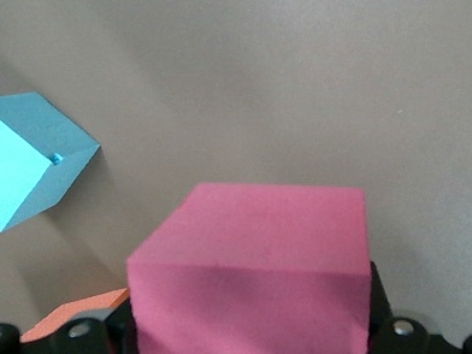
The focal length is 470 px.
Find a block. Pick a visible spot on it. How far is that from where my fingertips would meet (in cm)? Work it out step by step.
Where the fingertips would meet: at (267, 297), depth ≈ 16.4 cm
Block: at (251, 281), depth ≈ 11.2 cm
Forward = object depth - fingertip depth = 11.2 - 16.4 = -5.2 cm
Right of the fingertips ≈ -0.1 cm
Down from the fingertips ≈ -2.4 cm
Distance = √(forward² + right² + down²) = √((-5.2)² + (-0.1)² + (-2.4)²) = 5.7 cm
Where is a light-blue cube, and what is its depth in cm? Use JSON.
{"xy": [12, 154], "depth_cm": 28.0}
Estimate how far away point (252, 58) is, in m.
0.32
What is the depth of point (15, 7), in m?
0.33
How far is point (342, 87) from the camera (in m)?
0.31
